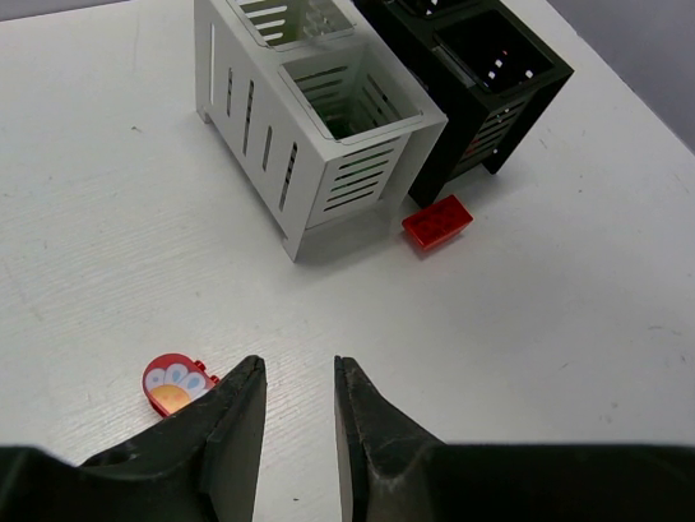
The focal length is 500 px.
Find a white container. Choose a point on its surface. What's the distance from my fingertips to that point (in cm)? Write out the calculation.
Where the fingertips would meet: pixel (298, 367), depth ~ 14.9 cm
White container: pixel (296, 121), depth ~ 33.0 cm
Forward = object depth - fingertip depth = 33.0 - 14.9 = 18.1 cm
Right of the fingertips ~ -0.8 cm
Down from the fingertips ~ -14.2 cm
Straight-line distance = sqrt(forward**2 + right**2 + down**2) = sqrt(18.1**2 + (-0.8)**2 + (-14.2)**2) = 23.0 cm
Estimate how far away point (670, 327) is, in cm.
48.2
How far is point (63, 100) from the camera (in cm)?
45.9
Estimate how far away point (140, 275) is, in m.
0.403
